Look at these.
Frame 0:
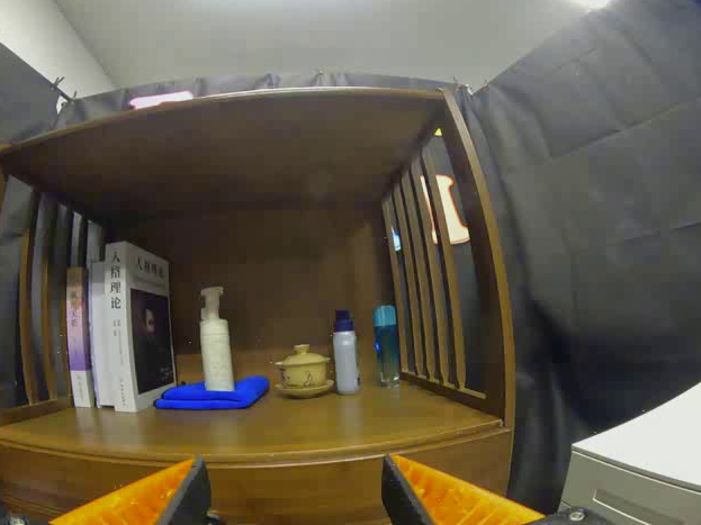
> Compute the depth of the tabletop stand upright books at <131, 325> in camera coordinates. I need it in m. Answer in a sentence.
The depth of the tabletop stand upright books at <131, 325> is 0.430 m.
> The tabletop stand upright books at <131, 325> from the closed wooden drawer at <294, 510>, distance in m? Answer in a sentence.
The real-world distance between the tabletop stand upright books at <131, 325> and the closed wooden drawer at <294, 510> is approximately 0.352 m.
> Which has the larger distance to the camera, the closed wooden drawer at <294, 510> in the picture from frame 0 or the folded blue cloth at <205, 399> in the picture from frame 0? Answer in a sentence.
Of the pair the closed wooden drawer at <294, 510> in the picture from frame 0 and the folded blue cloth at <205, 399> in the picture from frame 0, the one farther out is the folded blue cloth.
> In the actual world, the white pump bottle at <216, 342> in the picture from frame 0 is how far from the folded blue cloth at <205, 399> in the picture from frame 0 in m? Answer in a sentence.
Taking depth into account, the white pump bottle at <216, 342> in the picture from frame 0 and the folded blue cloth at <205, 399> in the picture from frame 0 are 0.104 m apart.
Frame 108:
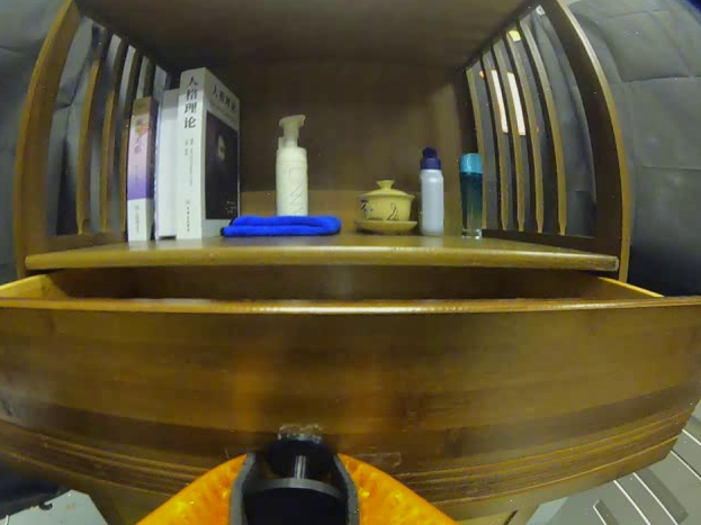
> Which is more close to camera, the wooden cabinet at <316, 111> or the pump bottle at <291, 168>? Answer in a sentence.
Of the two, the wooden cabinet at <316, 111> and the pump bottle at <291, 168>, the one nearest the camera is the pump bottle.
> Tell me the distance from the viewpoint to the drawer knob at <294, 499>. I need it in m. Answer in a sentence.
Seen from the camera, the drawer knob at <294, 499> lies at a depth of 0.097 m.
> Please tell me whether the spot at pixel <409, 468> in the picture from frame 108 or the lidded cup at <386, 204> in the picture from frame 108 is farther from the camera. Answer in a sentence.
Looking at the spot at pixel <409, 468> in the picture from frame 108 and the lidded cup at <386, 204> in the picture from frame 108, the one further back is the lidded cup at <386, 204> in the picture from frame 108.
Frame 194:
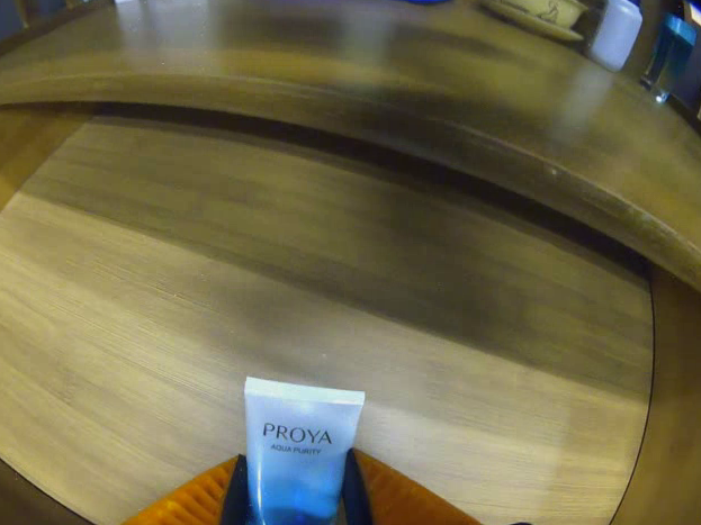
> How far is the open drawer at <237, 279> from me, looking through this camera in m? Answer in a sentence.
The camera is separated from the open drawer at <237, 279> by 0.176 m.
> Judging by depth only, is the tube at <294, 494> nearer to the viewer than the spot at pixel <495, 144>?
No.
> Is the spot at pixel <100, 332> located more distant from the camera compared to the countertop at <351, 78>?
Yes.
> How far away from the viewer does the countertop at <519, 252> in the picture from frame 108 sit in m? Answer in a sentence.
The countertop at <519, 252> in the picture from frame 108 is at a depth of 0.269 m.
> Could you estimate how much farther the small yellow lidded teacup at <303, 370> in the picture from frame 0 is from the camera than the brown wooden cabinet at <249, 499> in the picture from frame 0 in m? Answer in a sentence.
With the brown wooden cabinet at <249, 499> in the picture from frame 0 set to zero depth, the small yellow lidded teacup at <303, 370> in the picture from frame 0 sits at 0.254 m.
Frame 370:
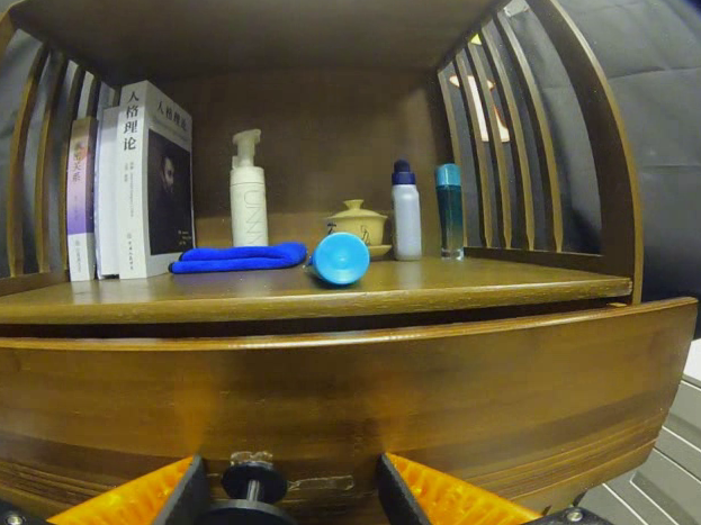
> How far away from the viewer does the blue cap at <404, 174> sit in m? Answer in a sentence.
The distance between the lens and the blue cap at <404, 174> is 0.443 m.
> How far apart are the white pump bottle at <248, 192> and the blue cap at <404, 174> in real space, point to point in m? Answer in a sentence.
The distance from the white pump bottle at <248, 192> to the blue cap at <404, 174> is 0.192 m.
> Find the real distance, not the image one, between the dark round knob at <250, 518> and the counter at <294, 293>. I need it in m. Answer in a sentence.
The vector from the dark round knob at <250, 518> to the counter at <294, 293> has a length of 0.137 m.
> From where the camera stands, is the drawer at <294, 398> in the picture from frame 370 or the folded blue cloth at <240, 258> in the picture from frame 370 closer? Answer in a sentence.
Looking at the drawer at <294, 398> in the picture from frame 370 and the folded blue cloth at <240, 258> in the picture from frame 370, what sits nearer the lens is the drawer.
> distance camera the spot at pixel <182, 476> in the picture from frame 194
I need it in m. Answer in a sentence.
The spot at pixel <182, 476> in the picture from frame 194 appears at a camera distance of 0.124 m.
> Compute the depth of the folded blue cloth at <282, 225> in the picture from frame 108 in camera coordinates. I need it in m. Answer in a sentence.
The camera sees the folded blue cloth at <282, 225> in the picture from frame 108 at a depth of 0.453 m.
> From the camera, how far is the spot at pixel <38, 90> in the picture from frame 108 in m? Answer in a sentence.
The depth at the spot at pixel <38, 90> in the picture from frame 108 is 0.220 m.
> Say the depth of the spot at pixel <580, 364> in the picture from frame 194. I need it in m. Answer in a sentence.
The distance from the camera to the spot at pixel <580, 364> in the picture from frame 194 is 0.178 m.
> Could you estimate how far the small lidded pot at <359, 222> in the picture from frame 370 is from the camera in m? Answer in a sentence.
The small lidded pot at <359, 222> in the picture from frame 370 is at a depth of 0.423 m.
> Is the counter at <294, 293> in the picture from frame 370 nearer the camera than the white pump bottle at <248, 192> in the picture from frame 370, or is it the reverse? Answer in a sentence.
Depth-wise, of the counter at <294, 293> in the picture from frame 370 and the white pump bottle at <248, 192> in the picture from frame 370, the nearer is the counter.
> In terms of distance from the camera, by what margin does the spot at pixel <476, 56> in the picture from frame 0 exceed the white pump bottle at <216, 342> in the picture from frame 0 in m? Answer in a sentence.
How much farther the spot at pixel <476, 56> in the picture from frame 0 is than the white pump bottle at <216, 342> in the picture from frame 0 from the camera: 1.757 m.
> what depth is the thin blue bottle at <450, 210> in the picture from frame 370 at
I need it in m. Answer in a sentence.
The camera sees the thin blue bottle at <450, 210> in the picture from frame 370 at a depth of 0.476 m.
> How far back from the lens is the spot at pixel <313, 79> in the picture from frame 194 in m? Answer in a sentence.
Looking through the camera, the spot at pixel <313, 79> in the picture from frame 194 is about 0.094 m away.
